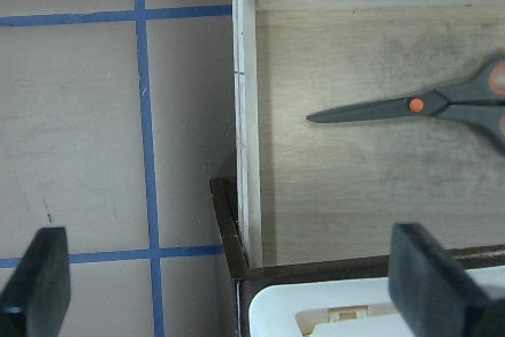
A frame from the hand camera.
how far the scissors @ 489,101 from gripper fingers
1) 1196 mm
2) 324 mm
3) 622 mm
Answer: 2
